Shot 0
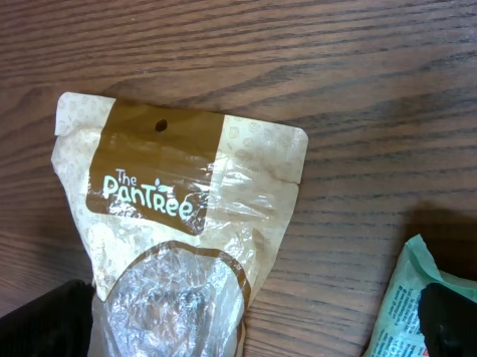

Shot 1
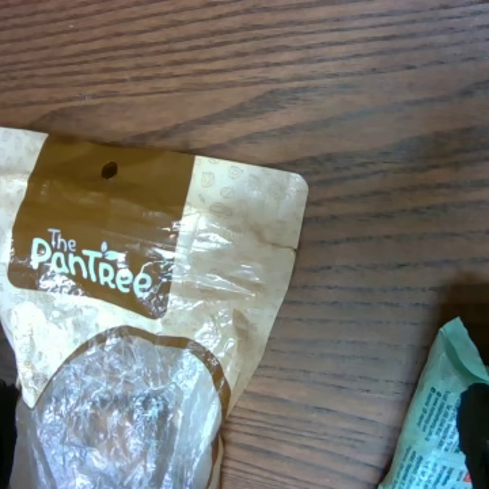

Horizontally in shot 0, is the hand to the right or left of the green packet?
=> Left.
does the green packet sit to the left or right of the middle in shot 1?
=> Right.
